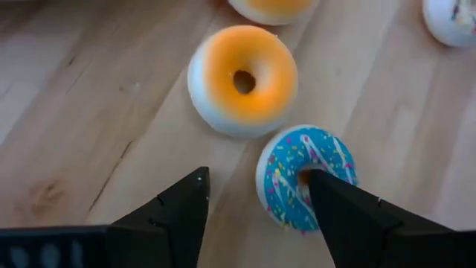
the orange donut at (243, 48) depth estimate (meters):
0.097
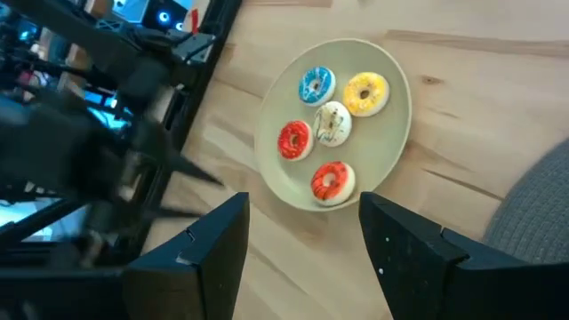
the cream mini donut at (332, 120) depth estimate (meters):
0.316
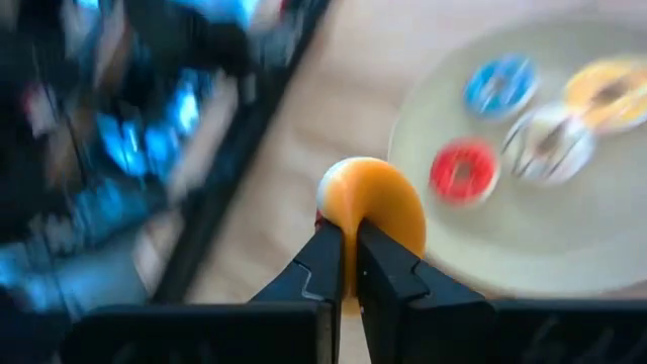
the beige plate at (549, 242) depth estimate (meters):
0.208
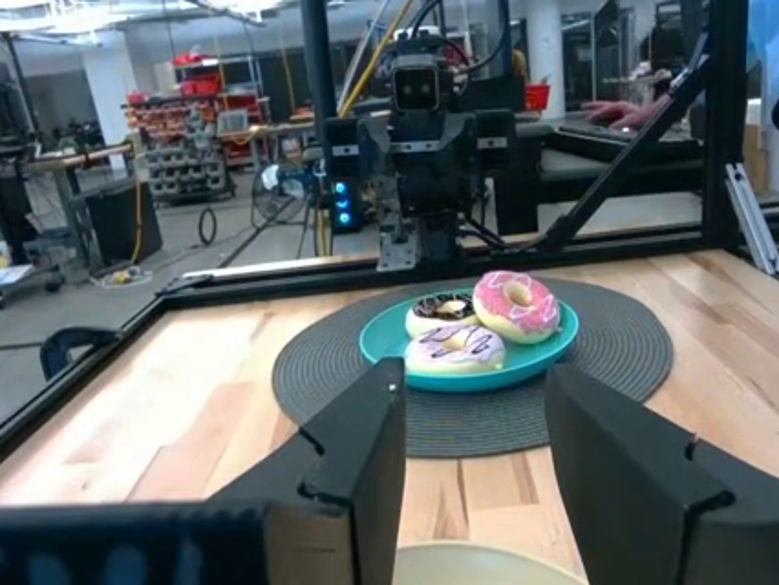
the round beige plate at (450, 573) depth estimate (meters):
0.263
